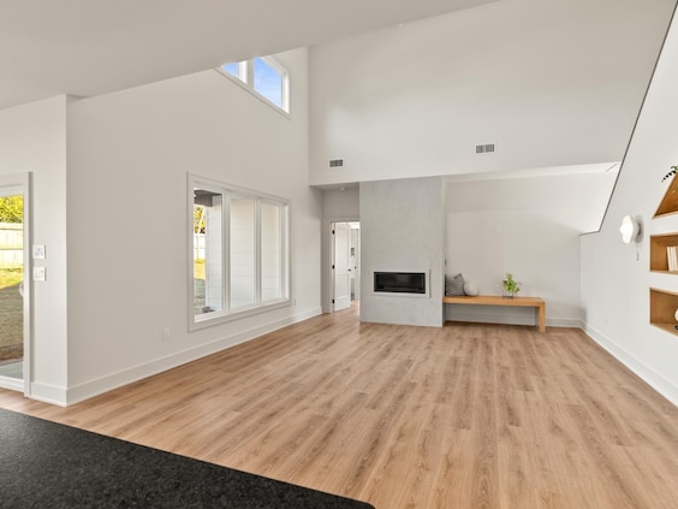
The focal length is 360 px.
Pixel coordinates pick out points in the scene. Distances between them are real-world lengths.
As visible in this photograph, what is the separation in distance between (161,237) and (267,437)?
2.57m

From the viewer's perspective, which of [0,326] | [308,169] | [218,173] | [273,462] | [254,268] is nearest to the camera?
[273,462]

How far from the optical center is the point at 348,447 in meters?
2.36

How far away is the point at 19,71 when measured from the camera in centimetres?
270

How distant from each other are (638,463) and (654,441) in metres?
0.41

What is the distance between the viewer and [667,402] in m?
2.90

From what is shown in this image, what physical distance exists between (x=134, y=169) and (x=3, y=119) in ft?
3.77

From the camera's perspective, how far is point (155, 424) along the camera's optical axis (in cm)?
273

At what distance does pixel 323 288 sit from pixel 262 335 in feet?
7.97

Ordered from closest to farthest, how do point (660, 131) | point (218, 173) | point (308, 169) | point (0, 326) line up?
point (660, 131)
point (0, 326)
point (218, 173)
point (308, 169)

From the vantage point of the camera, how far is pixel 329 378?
3.67 metres

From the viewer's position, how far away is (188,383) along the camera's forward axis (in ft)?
11.8

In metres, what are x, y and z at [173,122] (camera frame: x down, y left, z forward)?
(-1.51, 1.87, 4.16)

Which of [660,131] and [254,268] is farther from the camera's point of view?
[254,268]

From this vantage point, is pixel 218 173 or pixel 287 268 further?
pixel 287 268

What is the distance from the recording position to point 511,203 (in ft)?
20.8

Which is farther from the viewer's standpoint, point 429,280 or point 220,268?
point 429,280

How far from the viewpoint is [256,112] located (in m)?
5.60

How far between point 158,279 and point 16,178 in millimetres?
1489

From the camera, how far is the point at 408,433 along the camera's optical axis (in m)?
2.51

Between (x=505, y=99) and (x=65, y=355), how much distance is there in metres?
6.71

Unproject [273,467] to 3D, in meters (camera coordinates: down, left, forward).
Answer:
(1.28, 0.39, 2.16)

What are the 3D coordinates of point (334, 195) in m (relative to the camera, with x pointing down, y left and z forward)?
(-1.29, 0.07, 7.78)
